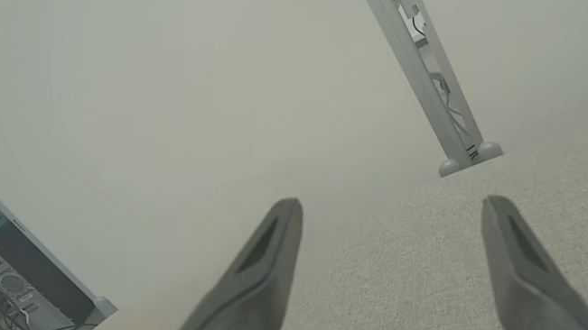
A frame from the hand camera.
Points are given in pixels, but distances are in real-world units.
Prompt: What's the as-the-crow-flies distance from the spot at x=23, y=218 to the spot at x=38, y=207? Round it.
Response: Around 6 cm, point to point.

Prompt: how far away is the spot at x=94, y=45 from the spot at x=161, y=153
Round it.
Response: Looks like 22 cm.

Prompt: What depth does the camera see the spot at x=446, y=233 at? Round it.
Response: 34 cm, roughly.

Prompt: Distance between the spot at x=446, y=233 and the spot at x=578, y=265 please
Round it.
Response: Close to 12 cm.

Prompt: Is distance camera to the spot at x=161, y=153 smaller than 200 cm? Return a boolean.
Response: true

